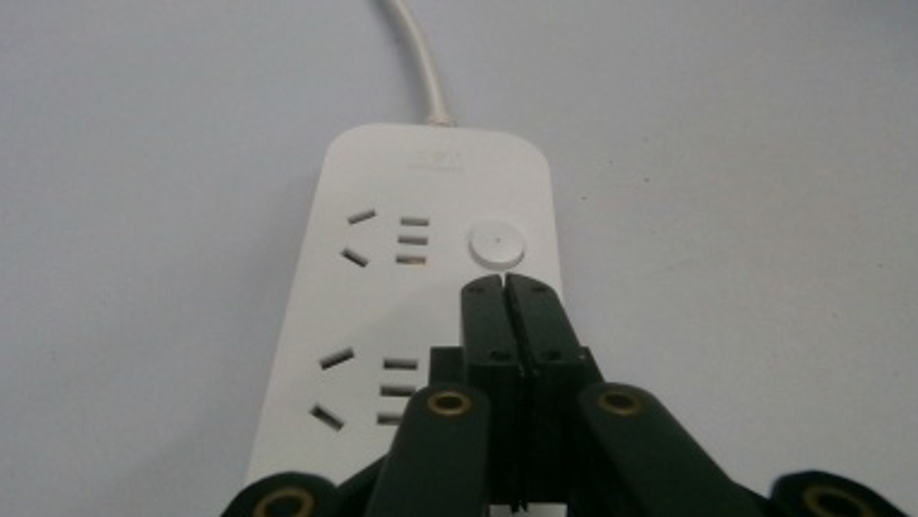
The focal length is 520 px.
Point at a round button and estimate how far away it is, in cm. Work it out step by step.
Position in the image: (496, 241)
Edge pixels: (472, 245), (522, 245)
Apparent size = 522 - 472 = 50 px
Real size ≈ 1.3 cm
Depth = focal length × real size / apparent size = 520 × 1.3 / 50 = 13.5 cm
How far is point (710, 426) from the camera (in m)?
0.146
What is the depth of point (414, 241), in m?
0.138
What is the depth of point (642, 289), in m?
0.171
